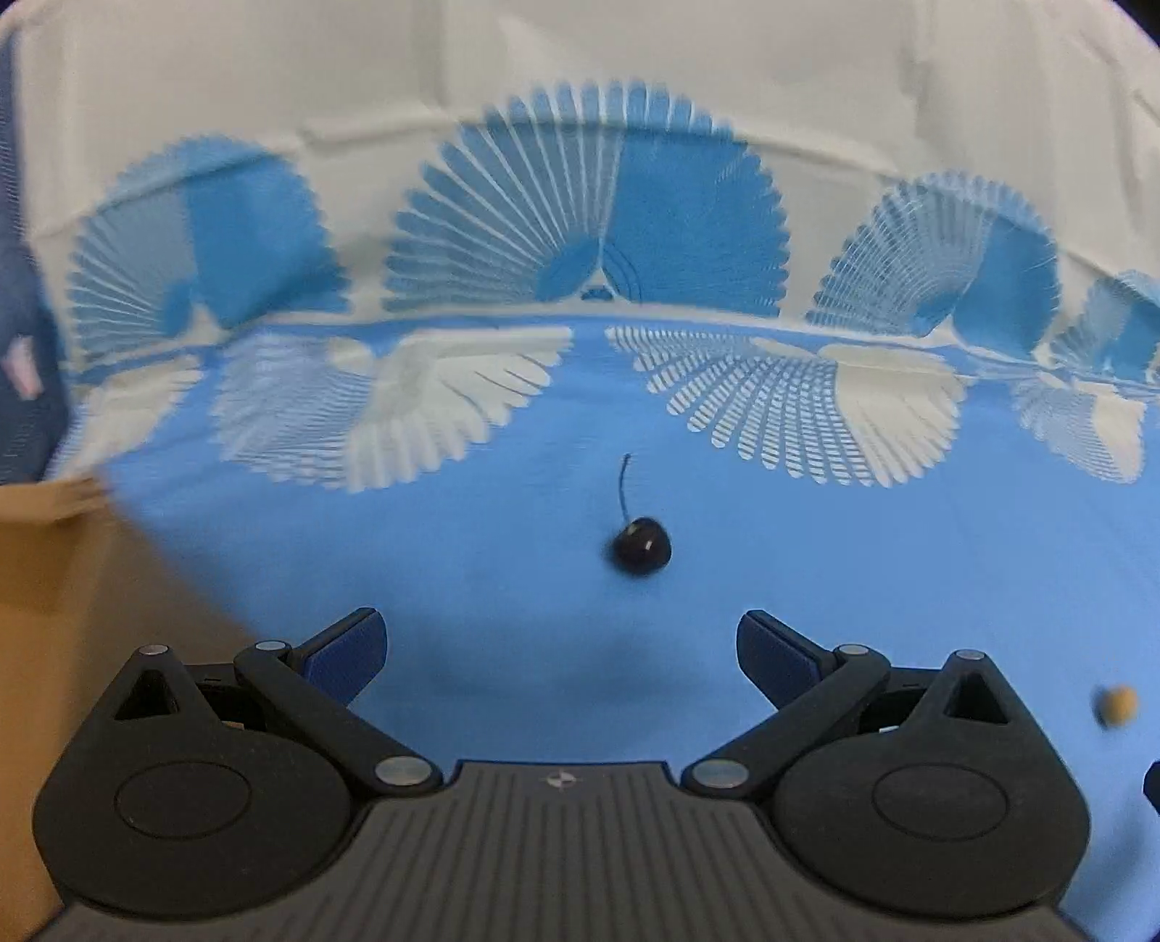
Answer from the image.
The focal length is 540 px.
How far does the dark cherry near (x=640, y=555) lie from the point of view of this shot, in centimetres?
23.8 cm
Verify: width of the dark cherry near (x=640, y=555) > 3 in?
no
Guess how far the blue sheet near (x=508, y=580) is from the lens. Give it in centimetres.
24.3 cm
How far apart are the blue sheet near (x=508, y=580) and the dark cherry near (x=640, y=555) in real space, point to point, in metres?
0.061 m
